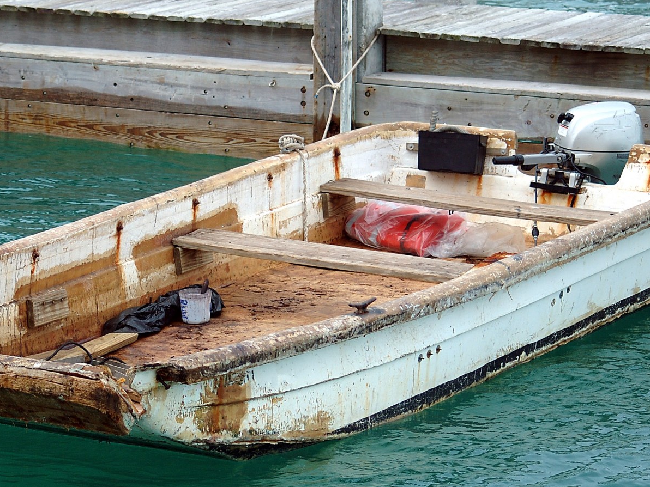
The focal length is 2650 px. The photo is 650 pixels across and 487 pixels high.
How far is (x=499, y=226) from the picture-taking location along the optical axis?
16.1m

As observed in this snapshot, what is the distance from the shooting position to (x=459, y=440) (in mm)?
11998

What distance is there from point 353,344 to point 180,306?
230 cm

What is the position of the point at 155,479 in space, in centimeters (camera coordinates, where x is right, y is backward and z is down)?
(-72, -1116, 99)

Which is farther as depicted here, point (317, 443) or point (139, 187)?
point (139, 187)

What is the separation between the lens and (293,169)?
15784 millimetres

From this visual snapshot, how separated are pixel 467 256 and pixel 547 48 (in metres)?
4.95

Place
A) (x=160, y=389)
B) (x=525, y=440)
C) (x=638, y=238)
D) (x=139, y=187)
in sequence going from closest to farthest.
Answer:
1. (x=160, y=389)
2. (x=525, y=440)
3. (x=638, y=238)
4. (x=139, y=187)

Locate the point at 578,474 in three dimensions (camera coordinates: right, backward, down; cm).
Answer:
(109, -1142, 100)

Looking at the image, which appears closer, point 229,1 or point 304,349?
point 304,349

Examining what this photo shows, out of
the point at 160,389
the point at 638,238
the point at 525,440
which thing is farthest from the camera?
the point at 638,238

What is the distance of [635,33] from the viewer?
2084cm

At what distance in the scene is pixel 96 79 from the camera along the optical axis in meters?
22.1

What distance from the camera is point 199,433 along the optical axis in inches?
411

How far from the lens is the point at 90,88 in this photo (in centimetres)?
2215

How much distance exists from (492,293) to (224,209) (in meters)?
2.59

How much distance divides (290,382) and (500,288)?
192 centimetres

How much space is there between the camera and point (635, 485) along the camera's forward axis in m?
11.2

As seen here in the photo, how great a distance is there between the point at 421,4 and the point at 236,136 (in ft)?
9.49

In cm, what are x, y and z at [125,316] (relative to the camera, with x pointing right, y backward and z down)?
(-98, -1304, 36)

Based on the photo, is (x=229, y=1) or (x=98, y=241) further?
(x=229, y=1)

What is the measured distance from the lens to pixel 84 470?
37.1 feet

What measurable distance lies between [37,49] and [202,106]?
184 centimetres
